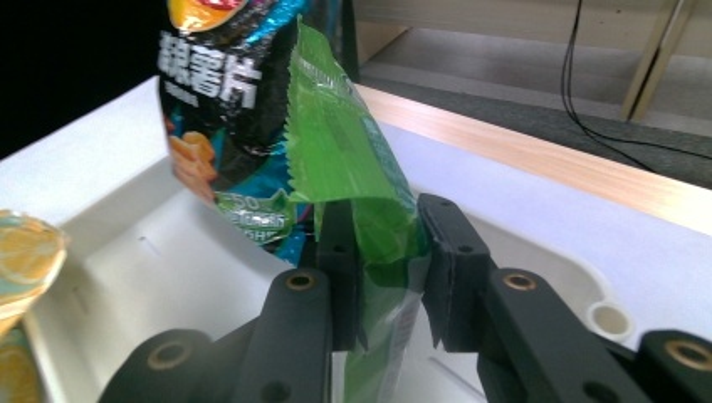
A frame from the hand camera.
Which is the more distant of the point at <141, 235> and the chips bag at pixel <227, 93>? point at <141, 235>
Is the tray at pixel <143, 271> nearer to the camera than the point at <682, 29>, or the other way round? tray at pixel <143, 271>
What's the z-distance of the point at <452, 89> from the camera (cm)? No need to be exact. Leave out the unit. 159
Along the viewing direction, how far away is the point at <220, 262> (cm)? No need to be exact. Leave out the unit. 26
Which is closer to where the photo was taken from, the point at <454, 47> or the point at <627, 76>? point at <627, 76>
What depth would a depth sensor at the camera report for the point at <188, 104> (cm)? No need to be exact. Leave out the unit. 20
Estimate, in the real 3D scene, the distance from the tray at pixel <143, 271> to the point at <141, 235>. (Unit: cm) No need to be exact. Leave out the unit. 4
